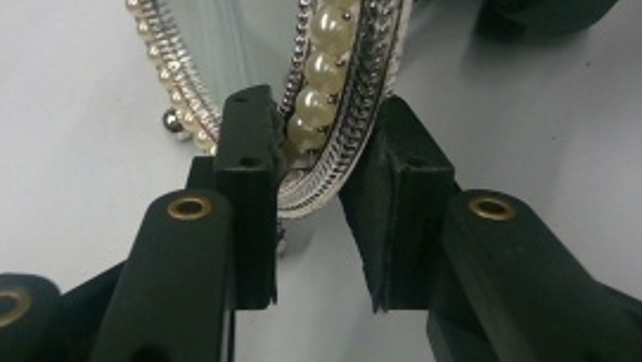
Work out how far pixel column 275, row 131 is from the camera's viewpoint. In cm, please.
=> 9.7 cm.
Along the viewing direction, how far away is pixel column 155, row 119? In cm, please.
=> 18.5 cm.
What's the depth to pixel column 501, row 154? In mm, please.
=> 142 mm.
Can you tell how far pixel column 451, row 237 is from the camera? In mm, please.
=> 76 mm.
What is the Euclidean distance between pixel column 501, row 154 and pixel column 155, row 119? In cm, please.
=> 11.8 cm.
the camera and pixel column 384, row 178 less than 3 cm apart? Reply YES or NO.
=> NO.
